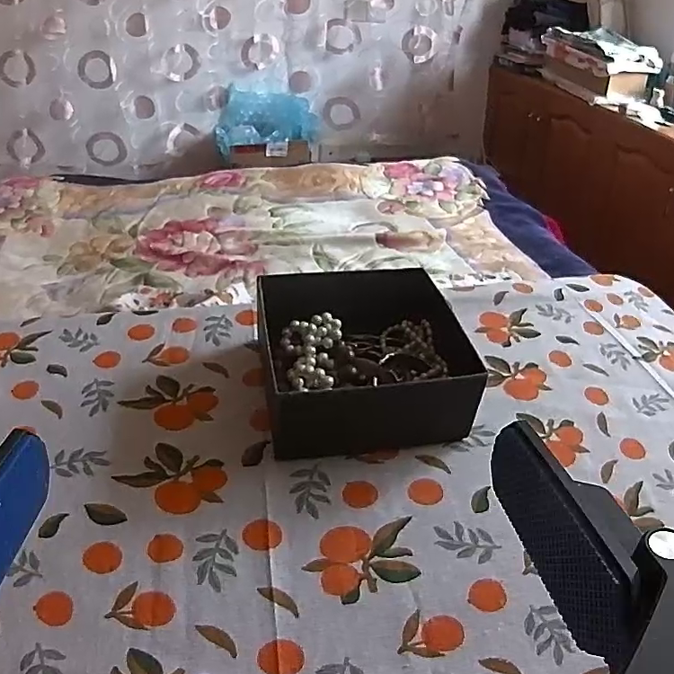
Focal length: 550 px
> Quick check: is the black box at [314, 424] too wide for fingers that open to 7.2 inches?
no
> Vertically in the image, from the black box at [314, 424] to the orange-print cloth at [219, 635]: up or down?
down
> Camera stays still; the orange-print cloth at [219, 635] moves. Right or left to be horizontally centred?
right
